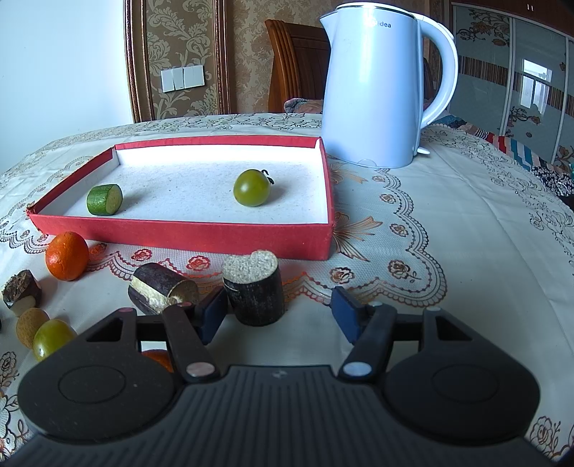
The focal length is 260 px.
Measured from the camera, the surface at column 146, row 241 is 0.199 metres away.
From the lens, the surface at column 132, row 157 is about 0.352 metres away.
For the surface at column 480, row 306 versus the surface at column 120, row 103, closer to the camera is the surface at column 480, row 306.
The depth of the surface at column 75, row 76 is 0.657 metres.
Checking the surface at column 146, row 167 against the surface at column 460, row 288, the farther from the camera turns out to be the surface at column 146, row 167.
